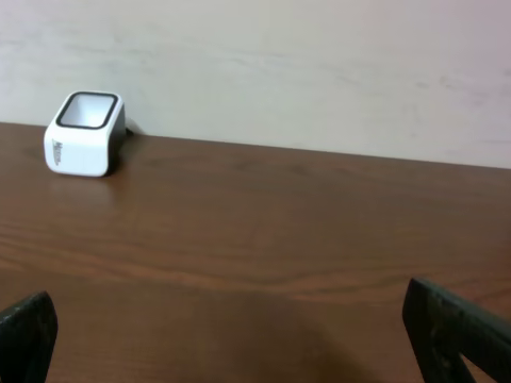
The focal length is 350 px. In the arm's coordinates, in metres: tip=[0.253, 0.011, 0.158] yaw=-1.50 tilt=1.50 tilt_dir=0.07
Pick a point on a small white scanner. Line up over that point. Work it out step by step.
Small white scanner: pixel (86, 129)
Going straight down, the gripper lands: below the picture
Gap right in the picture ≈ -0.180 m
Gap up in the picture ≈ 0.376 m
Picture right, in the arm's axes = (cos(yaw), sin(yaw)) = (cos(-1.50), sin(-1.50)) = (0.071, -0.997)
Picture up, in the arm's axes = (-sin(yaw), cos(yaw)) = (0.997, 0.071)
Move = gap right × picture right + gap up × picture up = -0.180 × (0.071, -0.997) + 0.376 × (0.997, 0.071) = (0.362, 0.206) m
Target = tip + move = (0.253, 0.011) + (0.362, 0.206) = (0.615, 0.217) m
Distance to move = √(0.362² + 0.206²) = 0.417 m
Lined up before the move (within 0.02 m)? 0.417 ≥ 0.02, so no
